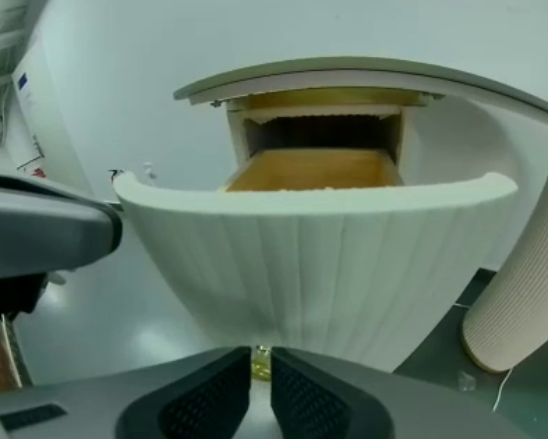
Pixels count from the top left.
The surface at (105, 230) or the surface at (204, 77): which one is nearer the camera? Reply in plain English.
Between the surface at (105, 230) and the surface at (204, 77), the one more in the foreground is the surface at (105, 230).
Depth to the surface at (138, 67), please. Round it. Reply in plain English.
In this image, the depth of the surface at (138, 67) is roughly 88 centimetres.
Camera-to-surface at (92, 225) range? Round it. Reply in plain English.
The distance from the camera to the surface at (92, 225) is 7 centimetres.
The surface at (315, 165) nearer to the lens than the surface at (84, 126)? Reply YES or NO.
YES
